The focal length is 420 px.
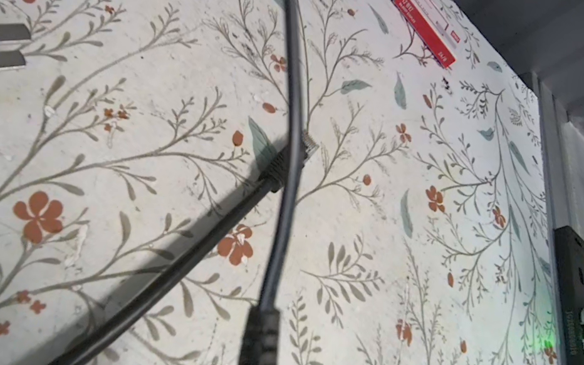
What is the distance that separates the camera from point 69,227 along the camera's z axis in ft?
0.443

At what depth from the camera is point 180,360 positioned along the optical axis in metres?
0.142

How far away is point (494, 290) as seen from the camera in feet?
0.957

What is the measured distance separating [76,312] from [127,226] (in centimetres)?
3.4

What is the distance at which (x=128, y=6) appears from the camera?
18.9cm

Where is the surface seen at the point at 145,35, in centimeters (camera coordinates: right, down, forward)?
(-6.7, -6.2, 18.9)

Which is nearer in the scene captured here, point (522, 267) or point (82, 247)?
point (82, 247)

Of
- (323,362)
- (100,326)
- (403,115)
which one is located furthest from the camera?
(403,115)

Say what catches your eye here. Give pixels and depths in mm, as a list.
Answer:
- plug [253, 355]: 72 mm

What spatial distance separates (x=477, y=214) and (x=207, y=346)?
0.765ft

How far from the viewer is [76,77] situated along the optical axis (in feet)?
0.523

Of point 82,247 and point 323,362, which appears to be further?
point 323,362

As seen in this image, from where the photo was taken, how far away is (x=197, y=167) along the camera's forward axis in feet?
0.588

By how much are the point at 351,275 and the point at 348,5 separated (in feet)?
0.632

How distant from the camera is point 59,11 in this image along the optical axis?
0.543ft

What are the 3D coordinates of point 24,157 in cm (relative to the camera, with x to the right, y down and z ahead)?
(-9.1, -0.8, 13.5)

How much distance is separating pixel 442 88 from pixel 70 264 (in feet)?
1.030

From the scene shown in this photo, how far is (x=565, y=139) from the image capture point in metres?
0.504
